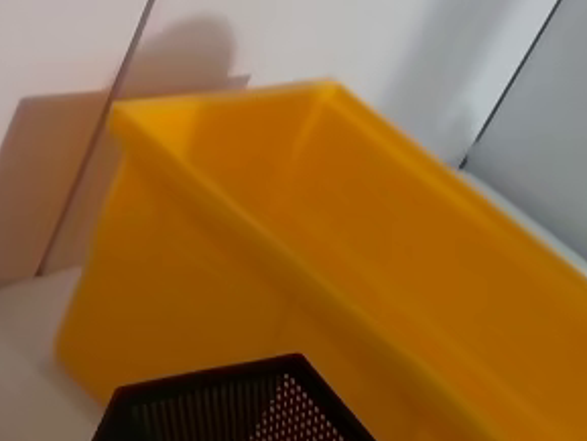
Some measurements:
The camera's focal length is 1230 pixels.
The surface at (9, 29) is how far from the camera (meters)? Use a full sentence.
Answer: Looking through the camera, the surface at (9, 29) is about 0.43 m away.
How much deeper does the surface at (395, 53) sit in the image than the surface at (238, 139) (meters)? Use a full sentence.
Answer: The depth gap between the surface at (238, 139) and the farther surface at (395, 53) is 0.16 m.
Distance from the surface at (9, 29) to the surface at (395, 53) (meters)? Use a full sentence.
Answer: Between the surface at (395, 53) and the surface at (9, 29), the distance is 0.28 m.
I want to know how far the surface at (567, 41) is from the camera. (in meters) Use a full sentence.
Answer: Along the camera's viewing axis, the surface at (567, 41) is 0.81 m out.
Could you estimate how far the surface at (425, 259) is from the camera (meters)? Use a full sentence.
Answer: The image puts the surface at (425, 259) at a depth of 0.53 m.
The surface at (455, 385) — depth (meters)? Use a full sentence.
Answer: The distance from the camera to the surface at (455, 385) is 0.52 m.
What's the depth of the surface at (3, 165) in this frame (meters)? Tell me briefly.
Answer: The surface at (3, 165) sits 0.48 m from the camera.
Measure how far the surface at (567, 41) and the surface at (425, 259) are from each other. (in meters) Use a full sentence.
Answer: The actual distance between the surface at (567, 41) and the surface at (425, 259) is close to 0.34 m.
